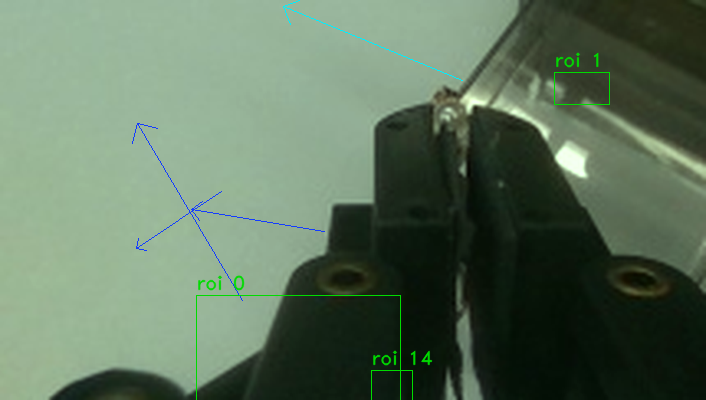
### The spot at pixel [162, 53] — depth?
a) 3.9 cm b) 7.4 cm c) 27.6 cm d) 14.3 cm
c)

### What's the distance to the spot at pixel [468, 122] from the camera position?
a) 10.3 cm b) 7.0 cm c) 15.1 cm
a)

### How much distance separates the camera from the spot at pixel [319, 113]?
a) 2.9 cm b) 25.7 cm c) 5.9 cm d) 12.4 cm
b)

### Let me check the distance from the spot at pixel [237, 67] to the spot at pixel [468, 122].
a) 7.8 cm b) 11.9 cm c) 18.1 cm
c)

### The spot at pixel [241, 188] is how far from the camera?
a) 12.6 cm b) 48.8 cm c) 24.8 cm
c)

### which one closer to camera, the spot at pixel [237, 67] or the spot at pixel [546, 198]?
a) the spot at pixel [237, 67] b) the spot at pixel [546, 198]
b)

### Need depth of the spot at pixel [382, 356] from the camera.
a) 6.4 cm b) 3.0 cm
a)

